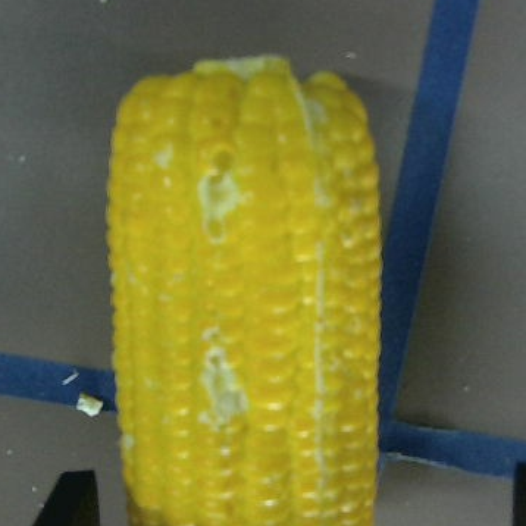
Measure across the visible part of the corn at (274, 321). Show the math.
True size ≈ 4.9 cm
Endpoints: (113, 321), (379, 321)
Apparent size = 379 − 113 = 266 px
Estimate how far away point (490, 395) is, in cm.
16.5
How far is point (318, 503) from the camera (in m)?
0.118
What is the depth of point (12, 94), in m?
0.154
